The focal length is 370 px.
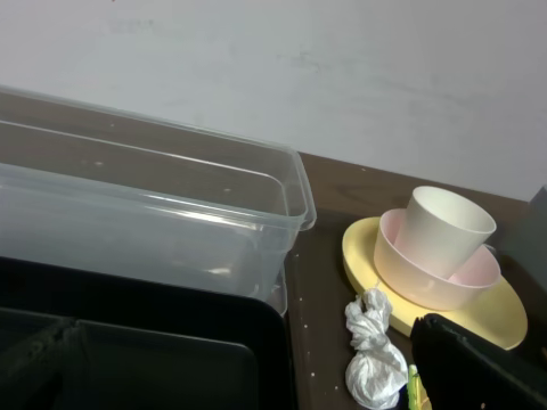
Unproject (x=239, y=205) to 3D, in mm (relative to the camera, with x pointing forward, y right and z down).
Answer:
(387, -36, 1)

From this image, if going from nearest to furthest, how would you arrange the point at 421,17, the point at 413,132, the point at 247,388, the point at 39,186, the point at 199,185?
the point at 39,186, the point at 247,388, the point at 199,185, the point at 421,17, the point at 413,132

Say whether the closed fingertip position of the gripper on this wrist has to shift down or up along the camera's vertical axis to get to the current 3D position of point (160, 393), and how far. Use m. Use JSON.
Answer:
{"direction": "down", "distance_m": 0.087}

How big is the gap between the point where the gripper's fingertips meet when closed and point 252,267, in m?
0.189

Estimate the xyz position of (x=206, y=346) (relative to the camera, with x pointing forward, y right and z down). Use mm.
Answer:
(270, -50, 105)

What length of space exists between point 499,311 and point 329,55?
393mm

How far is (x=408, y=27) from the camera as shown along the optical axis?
1.753 feet

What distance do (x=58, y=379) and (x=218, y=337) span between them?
0.204 meters

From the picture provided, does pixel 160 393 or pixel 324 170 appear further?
pixel 324 170

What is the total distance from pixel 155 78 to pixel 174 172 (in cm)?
26.0

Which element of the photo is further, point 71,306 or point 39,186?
point 71,306

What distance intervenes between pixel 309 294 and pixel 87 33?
483 millimetres

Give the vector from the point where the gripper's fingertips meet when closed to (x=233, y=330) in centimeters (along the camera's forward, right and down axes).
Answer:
(17.9, -2.3, 6.0)

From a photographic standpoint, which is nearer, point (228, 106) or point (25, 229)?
point (25, 229)

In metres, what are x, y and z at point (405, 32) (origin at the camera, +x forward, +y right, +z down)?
(0.537, 0.186, -0.245)

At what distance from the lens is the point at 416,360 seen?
9.2 centimetres

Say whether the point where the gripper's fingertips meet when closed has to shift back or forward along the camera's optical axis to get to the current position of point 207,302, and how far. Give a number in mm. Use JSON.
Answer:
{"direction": "forward", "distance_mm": 169}

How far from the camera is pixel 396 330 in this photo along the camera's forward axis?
0.330m

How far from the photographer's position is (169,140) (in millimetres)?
350

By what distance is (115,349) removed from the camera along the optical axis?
0.248 meters

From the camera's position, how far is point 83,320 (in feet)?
0.848

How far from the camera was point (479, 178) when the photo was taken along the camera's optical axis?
665 mm

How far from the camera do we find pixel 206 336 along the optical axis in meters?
0.274

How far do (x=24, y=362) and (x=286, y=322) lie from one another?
0.231m

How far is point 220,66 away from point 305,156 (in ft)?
0.642

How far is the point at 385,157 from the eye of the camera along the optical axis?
2.095ft

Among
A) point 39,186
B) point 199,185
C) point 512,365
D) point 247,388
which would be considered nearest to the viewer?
point 512,365
